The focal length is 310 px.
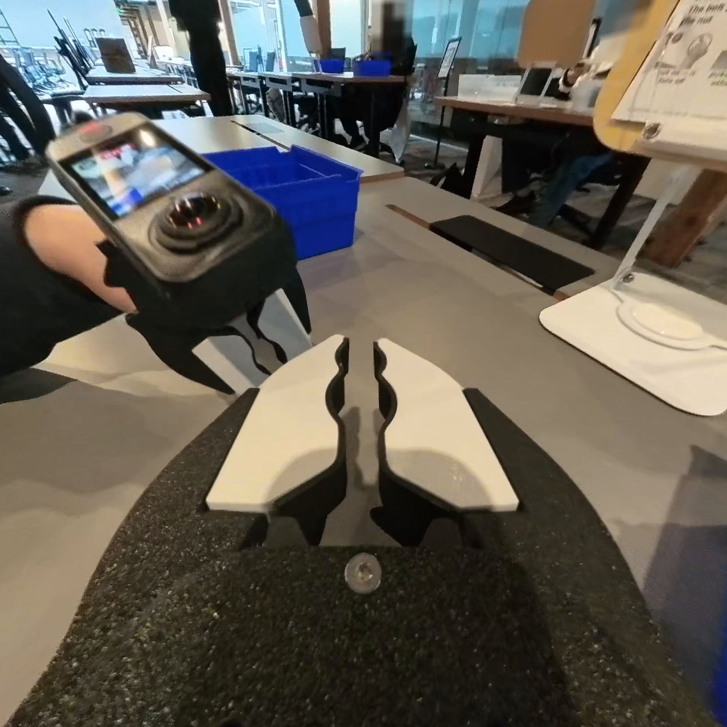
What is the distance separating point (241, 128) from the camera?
1.218 m

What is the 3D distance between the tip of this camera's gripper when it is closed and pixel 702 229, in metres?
2.549

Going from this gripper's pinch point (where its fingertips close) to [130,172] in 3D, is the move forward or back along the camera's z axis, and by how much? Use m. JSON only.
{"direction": "back", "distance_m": 0.048}

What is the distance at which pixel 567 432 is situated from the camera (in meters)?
0.240

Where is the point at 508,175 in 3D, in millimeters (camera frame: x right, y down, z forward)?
(1003, -1305, 2112)

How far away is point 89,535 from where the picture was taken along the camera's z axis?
0.185 metres

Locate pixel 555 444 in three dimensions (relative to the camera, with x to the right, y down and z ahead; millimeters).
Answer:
(146, 62, 233)

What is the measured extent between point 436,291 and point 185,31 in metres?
3.509

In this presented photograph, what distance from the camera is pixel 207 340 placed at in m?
0.176

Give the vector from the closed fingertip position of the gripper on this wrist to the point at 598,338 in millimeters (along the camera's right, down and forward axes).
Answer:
(245, -16, 175)

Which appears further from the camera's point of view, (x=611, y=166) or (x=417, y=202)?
(x=611, y=166)

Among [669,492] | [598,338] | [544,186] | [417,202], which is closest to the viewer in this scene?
[669,492]

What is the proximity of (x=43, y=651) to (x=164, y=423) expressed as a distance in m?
0.131

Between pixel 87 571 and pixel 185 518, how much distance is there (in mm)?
186

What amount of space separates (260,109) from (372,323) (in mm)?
6261

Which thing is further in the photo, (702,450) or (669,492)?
(702,450)

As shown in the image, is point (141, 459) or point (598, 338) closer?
point (141, 459)

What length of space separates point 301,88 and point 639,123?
13.585 feet

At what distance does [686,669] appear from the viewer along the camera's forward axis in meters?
0.147

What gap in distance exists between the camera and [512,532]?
5.8cm

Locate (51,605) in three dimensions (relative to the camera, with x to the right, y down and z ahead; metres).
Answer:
(-0.165, 0.128, 0.161)

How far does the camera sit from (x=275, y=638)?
42mm

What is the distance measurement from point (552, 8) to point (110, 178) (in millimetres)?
2130

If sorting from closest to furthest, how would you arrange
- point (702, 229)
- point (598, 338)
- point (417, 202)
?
point (598, 338) → point (417, 202) → point (702, 229)

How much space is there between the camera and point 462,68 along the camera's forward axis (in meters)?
4.023

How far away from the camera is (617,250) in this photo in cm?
206.2

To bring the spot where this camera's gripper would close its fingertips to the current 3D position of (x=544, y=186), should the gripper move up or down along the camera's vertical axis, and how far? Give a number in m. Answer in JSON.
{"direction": "up", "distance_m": 1.253}
